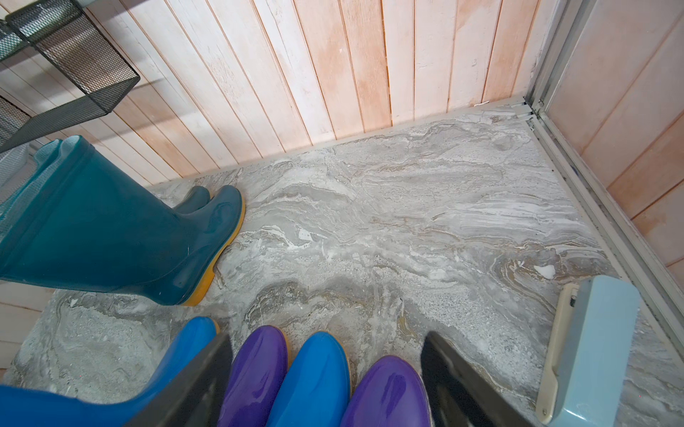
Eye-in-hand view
(1) How far is it, along the gripper's heading, from the fingertips to the purple glossy rubber boot at (390, 397)? A rough figure will do. Reply in plain English.
Solution: The purple glossy rubber boot at (390, 397): 9 centimetres.
(2) Sideways, where's the teal boot at (91, 235) compared to the fingertips? A rough figure will do. Reply in plain English.
Solution: 30 centimetres to the left, approximately.
(3) If the end effector should aim straight at the purple glossy rubber boot at (390, 397), what in-plane move is needed? A rough figure will do. Reply in plain English.
Solution: Move 7 centimetres to the right and 20 centimetres down.
